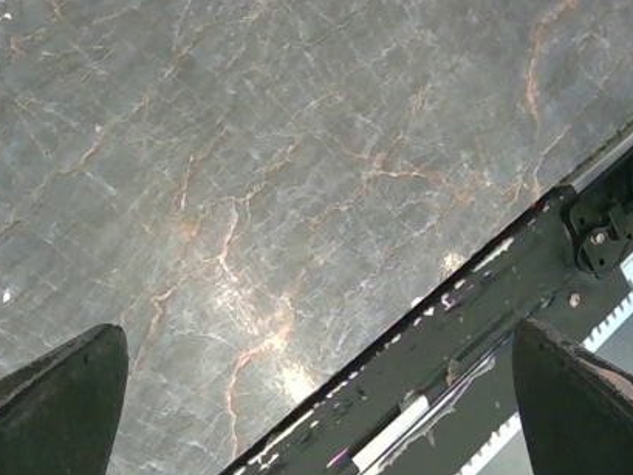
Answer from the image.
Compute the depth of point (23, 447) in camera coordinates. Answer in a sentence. In camera coordinates, point (23, 447) has a depth of 0.098 metres.
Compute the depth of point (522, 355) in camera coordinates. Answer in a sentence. In camera coordinates, point (522, 355) has a depth of 0.138 metres.
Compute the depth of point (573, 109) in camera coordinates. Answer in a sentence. In camera coordinates, point (573, 109) has a depth of 0.549 metres.
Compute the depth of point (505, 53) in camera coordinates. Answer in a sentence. In camera coordinates, point (505, 53) has a depth of 0.519 metres.
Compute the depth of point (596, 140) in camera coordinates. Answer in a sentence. In camera coordinates, point (596, 140) has a depth of 0.560 metres.
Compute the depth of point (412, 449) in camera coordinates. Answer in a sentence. In camera coordinates, point (412, 449) has a depth of 0.469 metres.
